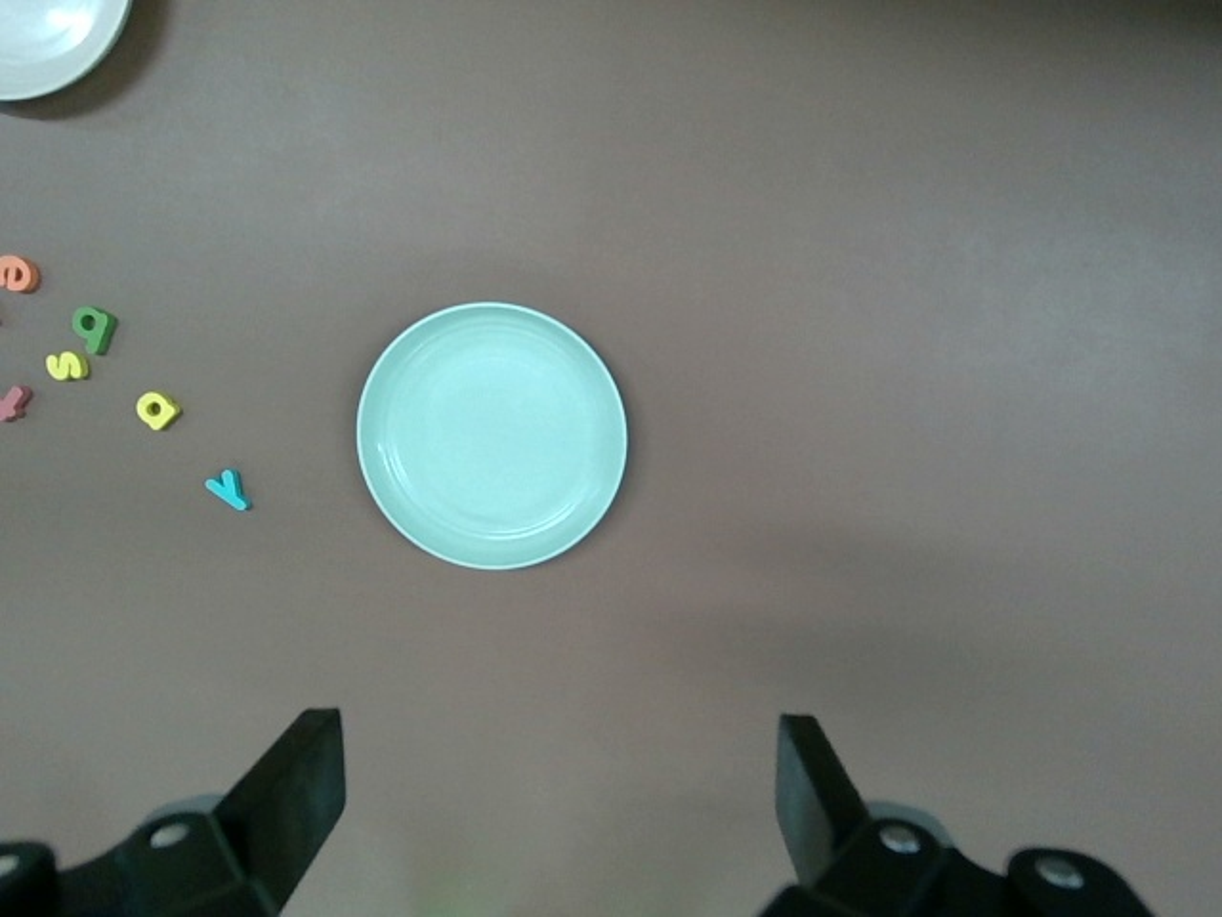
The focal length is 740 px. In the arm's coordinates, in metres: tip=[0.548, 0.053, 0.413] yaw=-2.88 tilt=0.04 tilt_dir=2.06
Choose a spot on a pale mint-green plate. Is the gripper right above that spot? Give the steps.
Pale mint-green plate: pixel (489, 415)
Going straight down, the gripper lands at: (591, 456)
Gap right in the picture: about -0.077 m
Gap up in the picture: about 0.032 m
Picture right, in the arm's axes = (cos(yaw), sin(yaw)) = (cos(-2.88), sin(-2.88)) = (-0.966, -0.259)
Picture up, in the arm's axes = (-sin(yaw), cos(yaw)) = (0.259, -0.966)
Move = gap right * picture right + gap up * picture up = -0.077 * (-0.966, -0.259) + 0.032 * (0.259, -0.966) = (0.083, -0.011) m
Goal = tip + move = (0.548, 0.053) + (0.083, -0.011) = (0.631, 0.042) m
Length of the move = sqrt(0.083^2 + (-0.011)^2) = 0.084 m
Lined up (within 0.02 m)? 0.084 >= 0.02, so no
